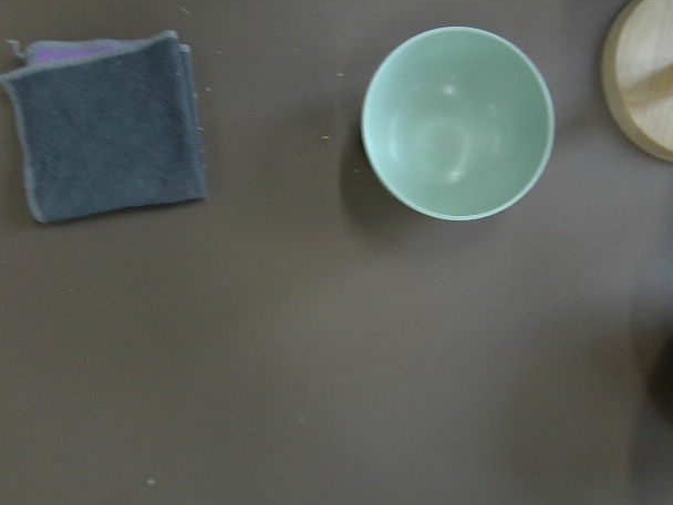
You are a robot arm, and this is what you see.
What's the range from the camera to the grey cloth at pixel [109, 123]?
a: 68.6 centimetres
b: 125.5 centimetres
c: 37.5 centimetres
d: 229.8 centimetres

c

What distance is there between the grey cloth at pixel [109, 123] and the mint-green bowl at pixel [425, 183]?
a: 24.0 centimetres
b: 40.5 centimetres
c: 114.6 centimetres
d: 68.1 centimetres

a

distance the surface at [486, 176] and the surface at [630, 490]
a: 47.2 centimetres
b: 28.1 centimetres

b

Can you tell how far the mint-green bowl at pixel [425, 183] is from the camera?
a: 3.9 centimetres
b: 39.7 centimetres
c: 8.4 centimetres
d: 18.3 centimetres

b

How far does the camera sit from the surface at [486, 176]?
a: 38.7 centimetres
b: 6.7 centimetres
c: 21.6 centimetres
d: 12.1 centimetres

a

